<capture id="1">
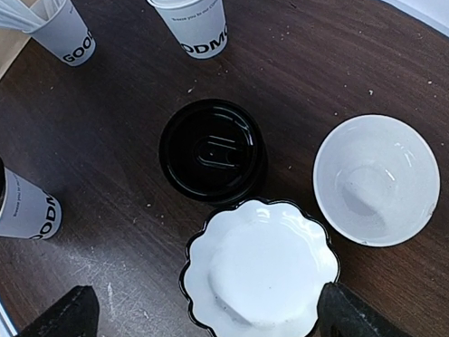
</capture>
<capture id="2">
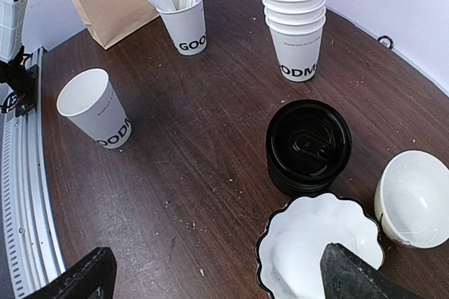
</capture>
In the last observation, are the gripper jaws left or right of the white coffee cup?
Right
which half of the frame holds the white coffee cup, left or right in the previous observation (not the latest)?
Left
